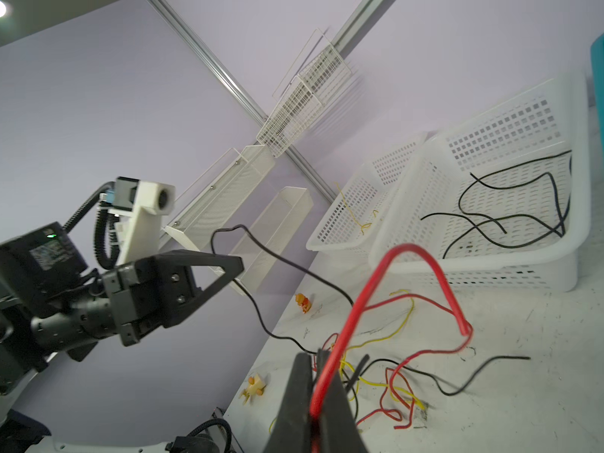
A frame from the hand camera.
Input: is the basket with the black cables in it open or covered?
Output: it's open at the top, with no lid on it.
Input: The spot at (581,373) is how far from the camera? Round it.
Output: roughly 23 cm
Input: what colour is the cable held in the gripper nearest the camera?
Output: red
Input: Now find how far the spot at (581,373) is from pixel (198,187). Round it.
Output: roughly 82 cm
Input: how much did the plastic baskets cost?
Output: can't tell from the photo
Input: Pixel (292,18) — depth? Round it.
Output: roughly 61 cm
